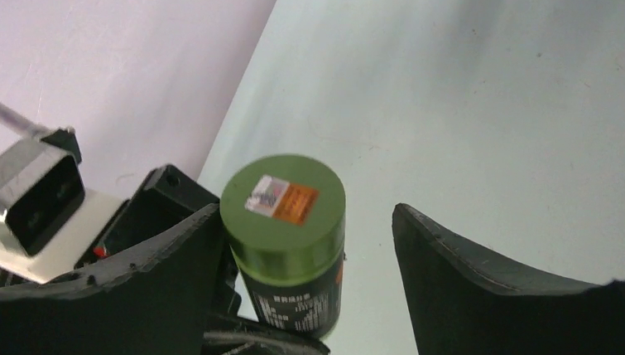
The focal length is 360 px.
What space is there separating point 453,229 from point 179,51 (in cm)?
57.9

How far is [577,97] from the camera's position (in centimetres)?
34.6

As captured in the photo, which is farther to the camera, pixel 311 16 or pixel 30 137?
pixel 311 16

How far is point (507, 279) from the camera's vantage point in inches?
2.89

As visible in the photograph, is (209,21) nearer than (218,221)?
No

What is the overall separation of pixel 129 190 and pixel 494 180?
626 mm

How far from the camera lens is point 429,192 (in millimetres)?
412

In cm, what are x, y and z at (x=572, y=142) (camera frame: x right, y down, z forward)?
(24.8, -3.4, 33.8)

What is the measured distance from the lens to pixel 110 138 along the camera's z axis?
24.97 inches

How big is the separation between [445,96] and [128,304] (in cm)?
43.1

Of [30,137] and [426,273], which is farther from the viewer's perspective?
[30,137]

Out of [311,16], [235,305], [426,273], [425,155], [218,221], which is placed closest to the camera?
[426,273]

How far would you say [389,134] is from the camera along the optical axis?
0.469 meters

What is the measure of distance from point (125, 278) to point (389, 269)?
0.375 meters

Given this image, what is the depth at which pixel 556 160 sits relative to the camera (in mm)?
341

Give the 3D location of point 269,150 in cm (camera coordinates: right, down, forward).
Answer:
(-7.4, -4.6, 61.1)

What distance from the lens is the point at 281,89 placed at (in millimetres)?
637

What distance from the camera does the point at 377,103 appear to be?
0.495 meters

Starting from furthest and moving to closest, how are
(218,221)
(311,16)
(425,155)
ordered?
(311,16), (425,155), (218,221)

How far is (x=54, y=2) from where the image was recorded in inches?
20.79

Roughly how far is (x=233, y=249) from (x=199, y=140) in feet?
2.152

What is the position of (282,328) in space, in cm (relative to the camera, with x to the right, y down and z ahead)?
(-1.5, 7.4, 17.4)

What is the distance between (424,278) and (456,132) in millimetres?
339
